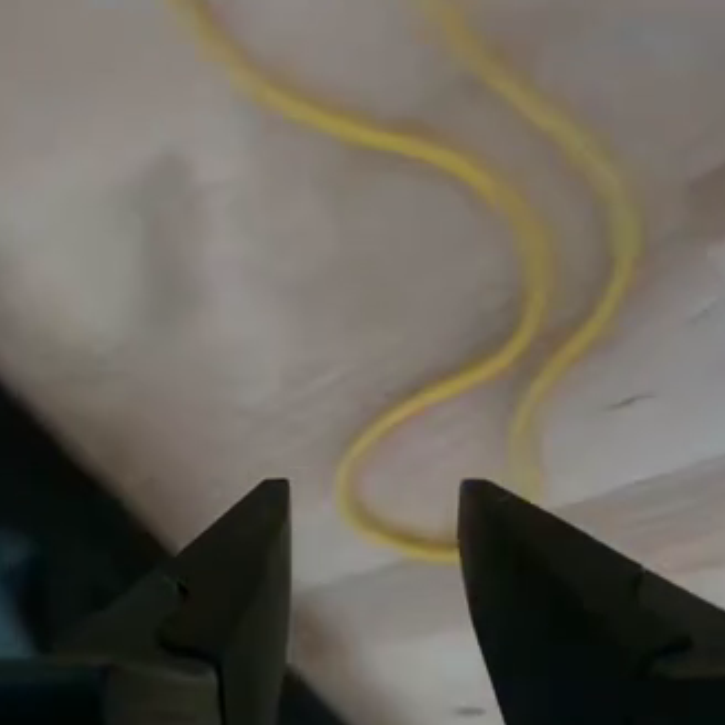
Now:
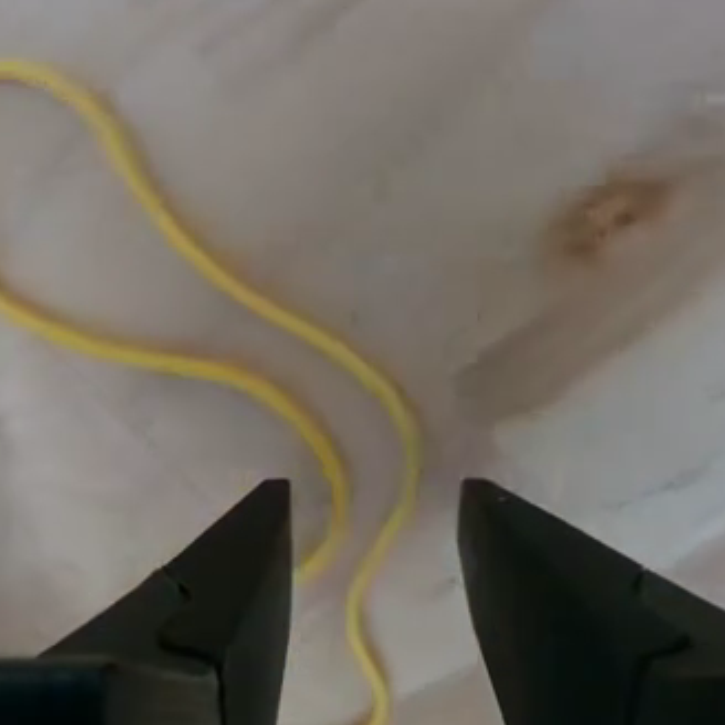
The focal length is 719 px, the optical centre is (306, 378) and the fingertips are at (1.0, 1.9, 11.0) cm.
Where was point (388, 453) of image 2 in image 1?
[598, 258]
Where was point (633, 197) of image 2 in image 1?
out of view
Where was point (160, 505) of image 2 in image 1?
[338, 283]
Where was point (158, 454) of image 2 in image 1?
[350, 233]
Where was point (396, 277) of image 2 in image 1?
[658, 63]
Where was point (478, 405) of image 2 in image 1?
[709, 215]
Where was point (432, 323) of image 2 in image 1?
[683, 119]
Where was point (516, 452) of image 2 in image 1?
out of view
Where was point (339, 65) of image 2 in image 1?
out of view
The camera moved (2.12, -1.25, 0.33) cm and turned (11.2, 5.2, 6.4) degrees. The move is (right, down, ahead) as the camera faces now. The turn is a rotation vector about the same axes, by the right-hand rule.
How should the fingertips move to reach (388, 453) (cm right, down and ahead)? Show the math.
In image 1: (598, 258)
Lens distortion: small
With the camera's turn undone = (598, 258) rotated by (-11.2, -5.2, -6.4) degrees = (514, 374)
Shift in x = 514 - 388 = 126 px
Pixels from centre = 514 - 306 = 208 px
Depth = (focal length * move right - pixels from centre * move ahead) / shift = (719 * 2.12 - 208 * 0.33) / 126 = (1524.28 - 68.64) / 126 = 1455.64 / 126 = 11.6 cm
Right of the camera = (x - centre x) * depth / focal length = (388 - 306) * 11.6 / 719 = 1.3 cm
Down from the camera = (y - centre y) * depth / focal length = (453 - 378) * 11.6 / 719 = 1.2 cm
Offset = (right, down, depth) - fingertips = (1.3, 1.2, 11.6) - (1.0, 1.9, 11.0) = (0.3, -0.7, 0.6) cm
Between the fingers? maybe
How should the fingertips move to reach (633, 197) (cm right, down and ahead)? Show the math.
In image 1: out of view, so can't triangulate
Depth: about 9.2 cm
Right of the camera = (x - centre x) * depth / focal length = (633 - 306) * 9.2 / 719 = 4.2 cm
Down from the camera = (y - centre y) * depth / focal length = (197 - 378) * 9.2 / 719 = -2.3 cm
Offset = (right, down, depth) - fingertips = (4.2, -2.3, 9.2) - (1.0, 1.9, 11.0) = (3.2, -4.2, -1.8) cm
Between the fingers? no
